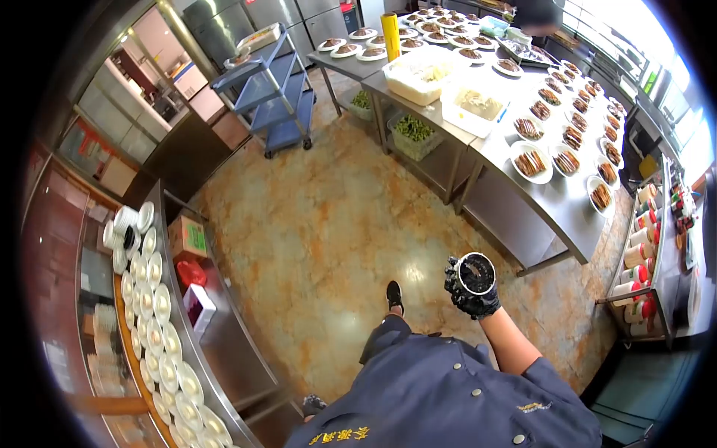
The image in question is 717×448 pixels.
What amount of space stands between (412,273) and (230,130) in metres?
2.809

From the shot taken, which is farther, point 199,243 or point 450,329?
point 199,243

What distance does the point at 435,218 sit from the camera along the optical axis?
1.676 m

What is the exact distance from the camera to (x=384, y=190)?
182.9cm

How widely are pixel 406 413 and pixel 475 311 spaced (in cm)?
30.3

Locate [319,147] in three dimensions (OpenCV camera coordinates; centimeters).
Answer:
(-52.0, -77.3, 209.9)

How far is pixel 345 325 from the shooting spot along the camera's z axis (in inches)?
60.33

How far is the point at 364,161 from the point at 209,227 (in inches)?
70.11

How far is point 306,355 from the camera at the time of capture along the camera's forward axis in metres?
1.445

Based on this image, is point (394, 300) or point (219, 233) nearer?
point (394, 300)

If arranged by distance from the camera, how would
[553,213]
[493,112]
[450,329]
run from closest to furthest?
[553,213] → [493,112] → [450,329]

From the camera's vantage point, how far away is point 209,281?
5.058ft

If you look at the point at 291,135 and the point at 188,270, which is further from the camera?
the point at 291,135

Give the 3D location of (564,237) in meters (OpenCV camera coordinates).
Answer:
(0.836, 0.045, 0.740)

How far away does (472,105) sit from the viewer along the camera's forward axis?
1010 mm

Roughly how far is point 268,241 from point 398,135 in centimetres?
136.4

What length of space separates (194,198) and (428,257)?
8.810ft

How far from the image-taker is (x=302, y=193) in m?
1.958

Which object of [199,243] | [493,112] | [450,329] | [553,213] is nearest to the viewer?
[553,213]

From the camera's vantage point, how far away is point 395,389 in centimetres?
29.1

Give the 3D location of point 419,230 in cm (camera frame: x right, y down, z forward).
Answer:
(34.0, 2.3, 165.7)

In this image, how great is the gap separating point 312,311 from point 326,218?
2.412 feet

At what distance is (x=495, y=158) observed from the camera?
2.898 feet
